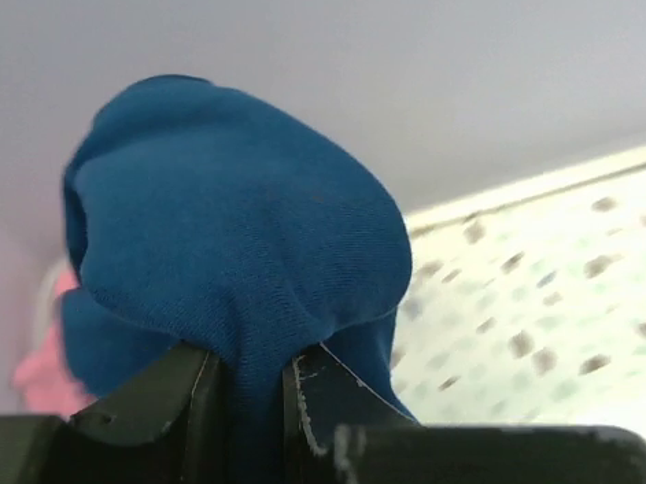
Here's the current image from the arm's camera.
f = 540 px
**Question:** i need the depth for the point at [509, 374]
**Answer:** About 49.6 centimeters

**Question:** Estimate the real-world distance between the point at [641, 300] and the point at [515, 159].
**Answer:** About 17.3 centimeters

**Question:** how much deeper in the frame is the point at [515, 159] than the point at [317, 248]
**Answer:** About 44.2 centimeters

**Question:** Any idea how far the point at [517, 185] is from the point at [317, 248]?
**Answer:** About 50.9 centimeters

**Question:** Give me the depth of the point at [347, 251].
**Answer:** About 11.3 centimeters

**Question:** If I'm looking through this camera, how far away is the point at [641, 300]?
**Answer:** About 50.3 centimeters

